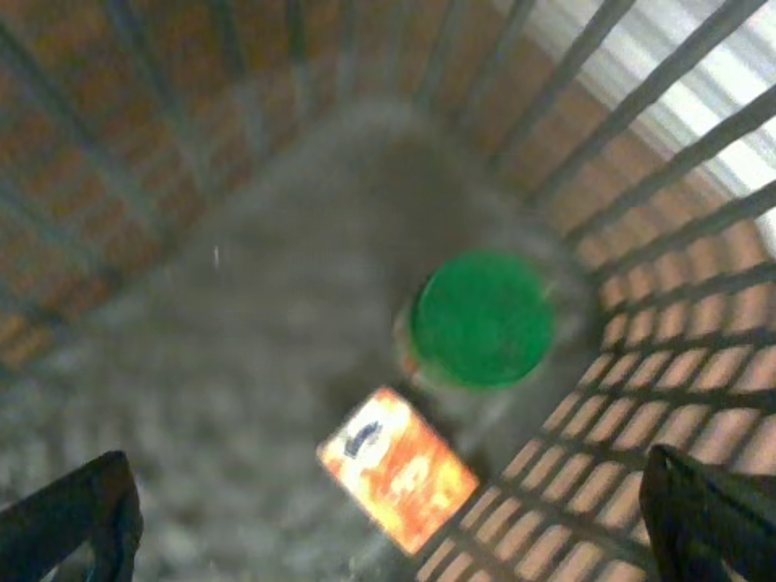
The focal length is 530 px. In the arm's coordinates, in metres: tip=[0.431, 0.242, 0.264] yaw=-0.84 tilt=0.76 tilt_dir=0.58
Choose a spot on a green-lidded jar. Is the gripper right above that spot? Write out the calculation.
Green-lidded jar: at (476, 332)
Where the gripper would land: (336, 460)
Offset right in the image: about 0.060 m
Offset up in the image: about 0.060 m
Image right, in the arm's axes = (cos(yaw), sin(yaw)) = (cos(-0.84), sin(-0.84)) = (0.667, -0.745)
Image up, in the arm's axes = (-sin(yaw), cos(yaw)) = (0.745, 0.667)
Move = offset right * image right + offset up * image up = 0.060 * (0.667, -0.745) + 0.060 * (0.745, 0.667) = (0.085, -0.005) m
New position = tip + move = (0.431, 0.242) + (0.085, -0.005) = (0.516, 0.237) m
Distance to move = sqrt(0.085^2 + (-0.005)^2) = 0.085 m
Lined up (within 0.02 m)? 0.085 >= 0.02, so no
